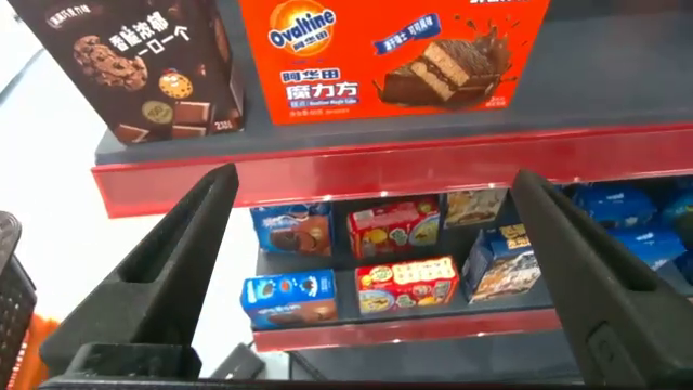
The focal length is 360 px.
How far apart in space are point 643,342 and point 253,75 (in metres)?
0.294

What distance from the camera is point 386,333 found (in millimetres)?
566

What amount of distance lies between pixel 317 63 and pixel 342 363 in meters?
0.839

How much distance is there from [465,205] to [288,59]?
46.7 cm

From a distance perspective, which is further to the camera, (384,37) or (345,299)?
(345,299)

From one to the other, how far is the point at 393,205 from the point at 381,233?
5.0 cm

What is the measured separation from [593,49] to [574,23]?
0.047 metres

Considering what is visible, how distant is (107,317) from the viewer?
70mm

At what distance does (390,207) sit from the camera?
578 millimetres

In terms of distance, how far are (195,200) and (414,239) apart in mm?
530

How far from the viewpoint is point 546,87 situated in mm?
280

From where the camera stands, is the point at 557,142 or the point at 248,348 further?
the point at 248,348

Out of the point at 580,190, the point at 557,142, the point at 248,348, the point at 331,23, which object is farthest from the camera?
the point at 248,348

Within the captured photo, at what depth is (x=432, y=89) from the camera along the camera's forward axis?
244 mm

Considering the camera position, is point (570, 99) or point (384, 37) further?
point (570, 99)

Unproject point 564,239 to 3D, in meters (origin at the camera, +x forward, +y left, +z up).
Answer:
(0.094, -0.057, -0.010)

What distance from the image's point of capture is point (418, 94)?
0.809 ft

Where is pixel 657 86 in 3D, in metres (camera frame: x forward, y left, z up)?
(0.280, -0.246, 0.093)

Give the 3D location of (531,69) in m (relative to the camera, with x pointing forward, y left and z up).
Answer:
(0.294, -0.153, 0.111)

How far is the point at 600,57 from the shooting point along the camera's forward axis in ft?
0.999

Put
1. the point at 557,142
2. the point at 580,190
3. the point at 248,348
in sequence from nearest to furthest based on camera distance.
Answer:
the point at 557,142
the point at 580,190
the point at 248,348

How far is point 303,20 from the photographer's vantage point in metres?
0.201

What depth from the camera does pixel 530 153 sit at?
0.258 meters
